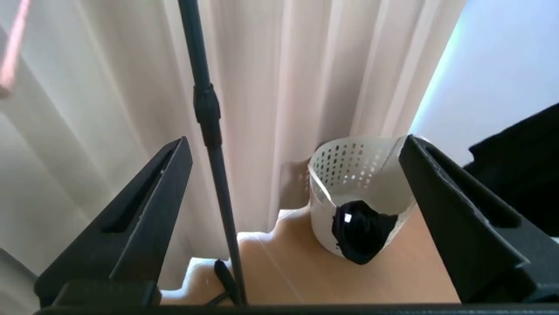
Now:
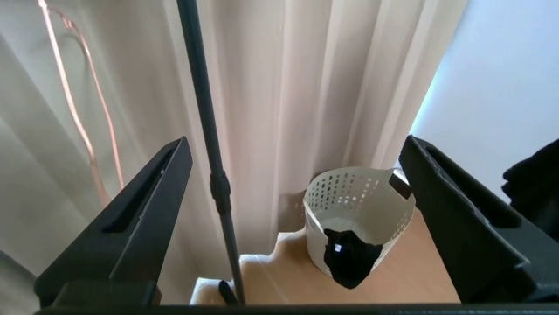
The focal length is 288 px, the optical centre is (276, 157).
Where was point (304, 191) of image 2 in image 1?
[308, 160]
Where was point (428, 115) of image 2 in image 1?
[444, 79]
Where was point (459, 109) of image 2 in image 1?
[481, 70]
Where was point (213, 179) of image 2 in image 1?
[197, 90]
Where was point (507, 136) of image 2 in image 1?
[537, 95]
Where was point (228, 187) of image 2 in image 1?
[217, 106]
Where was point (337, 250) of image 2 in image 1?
[347, 221]
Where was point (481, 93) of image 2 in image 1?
[507, 47]
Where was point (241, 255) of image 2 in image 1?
[239, 234]
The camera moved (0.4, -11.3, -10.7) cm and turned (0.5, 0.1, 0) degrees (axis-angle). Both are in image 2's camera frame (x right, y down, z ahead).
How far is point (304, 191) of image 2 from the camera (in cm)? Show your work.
In image 1: (308, 160)
Lens distortion: small
Corrected for the turn = (308, 160) rotated by (-0.5, -0.1, 0) degrees = (307, 163)
Disparity in y = 163 - 191 = -28 px
Pixels from centre = 163 - 157 = 6 px
Depth = (focal length * move down - pixels from centre * move ahead) / disparity = (288 * (-11.3) - 6 * (-10.7)) / (-28) = (-3254.4 - (-64.2)) / (-28) = -3190.2 / (-28) = 113.9 cm
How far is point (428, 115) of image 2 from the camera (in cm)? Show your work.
In image 1: (444, 79)
Lens distortion: small
Corrected for the turn = (444, 79) rotated by (-0.5, -0.1, 0) degrees = (443, 82)
Disparity in y = 82 - 115 = -33 px
Pixels from centre = 82 - 157 = -75 px
Depth = (focal length * move down - pixels from centre * move ahead) / disparity = (288 * (-11.3) - (-75) * (-10.7)) / (-33) = (-3254.4 - 802.5) / (-33) = -4056.9 / (-33) = 122.9 cm
